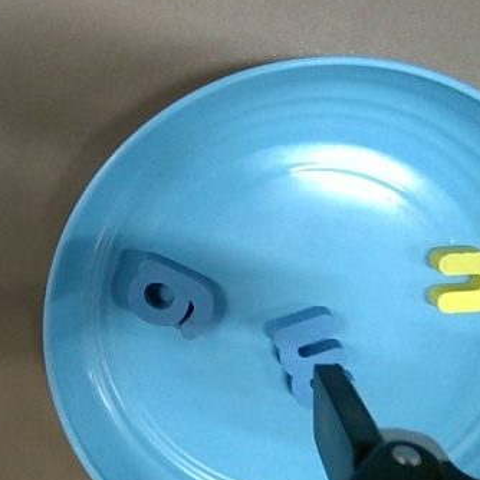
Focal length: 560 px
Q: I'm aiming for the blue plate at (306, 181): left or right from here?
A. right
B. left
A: A
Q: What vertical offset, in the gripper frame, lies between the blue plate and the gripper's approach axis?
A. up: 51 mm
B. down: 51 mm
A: A
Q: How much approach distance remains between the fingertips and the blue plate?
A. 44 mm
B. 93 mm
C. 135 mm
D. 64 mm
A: A
